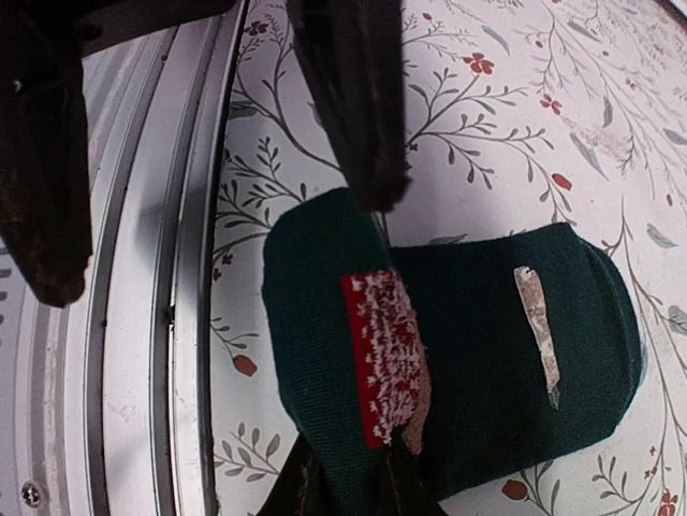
Query: Along the viewing direction, how far away is the socks at x=494, y=343 (m)?
Result: 0.114 m
Query: Please give distance of the socks at x=494, y=343 from the spot at x=611, y=350. I need it in m.
Result: 0.052 m
Query: Estimate depth: the spot at x=70, y=434. I need it in m.
Result: 0.098 m
Query: Tell me how far into the scene the spot at x=611, y=350 sits, measured from the camera. I need it in m.
Result: 0.111 m
